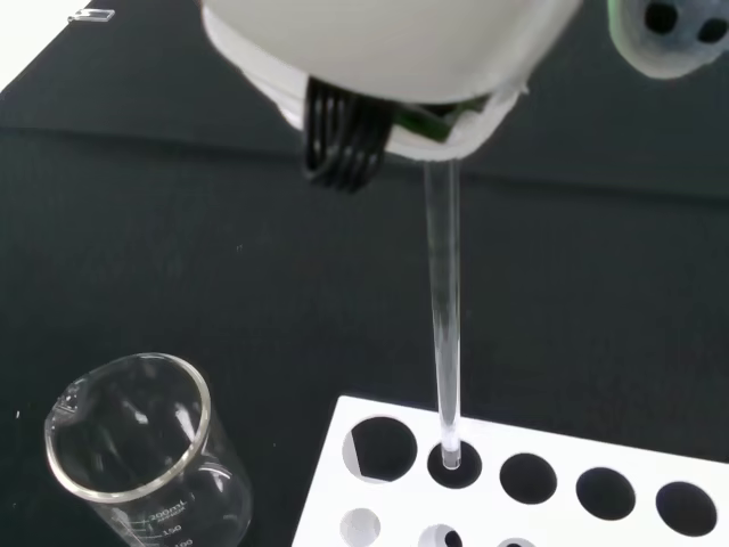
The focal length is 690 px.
Compared to point 186,447, how much farther from the lens is point 321,290?
Answer:
~115 millimetres.
What's the depth to point 296,139?
Answer:
~552 millimetres.
Can you tell how far point 49,430 is from the camera?
Answer:
~290 millimetres.
